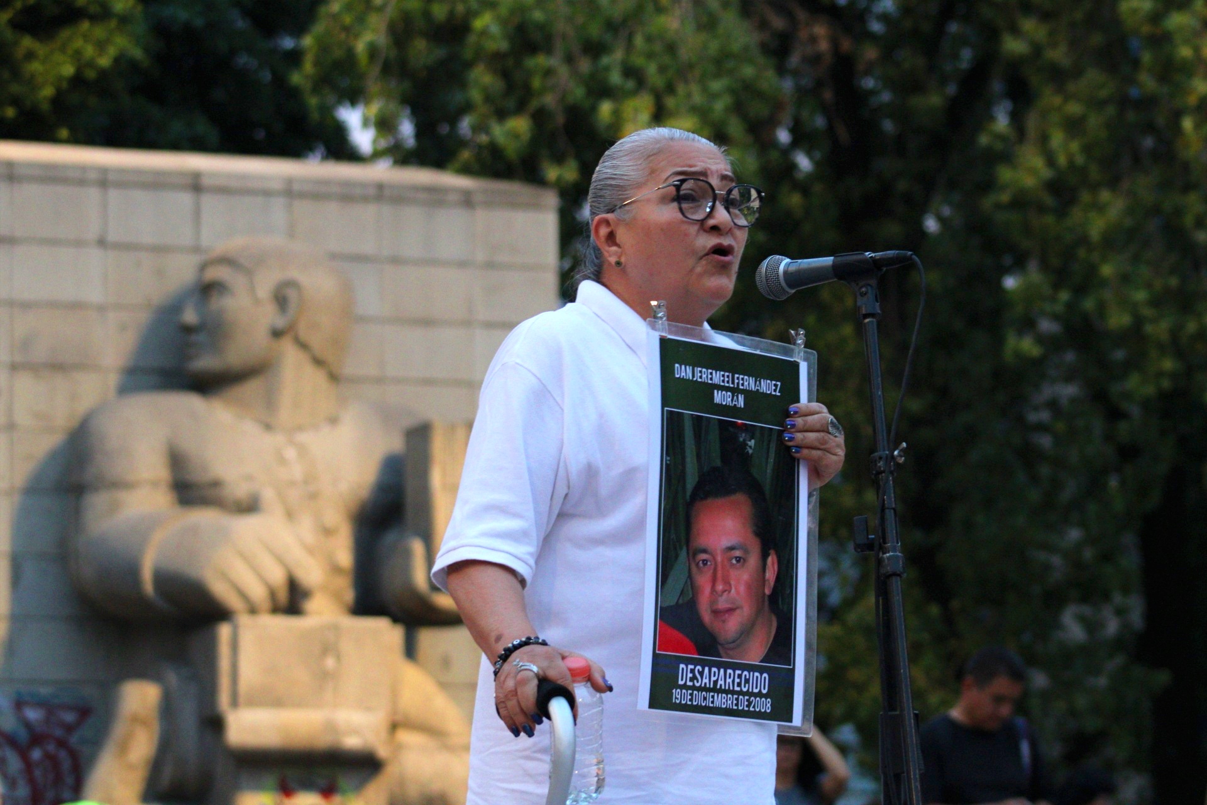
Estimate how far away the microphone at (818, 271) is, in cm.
580.3
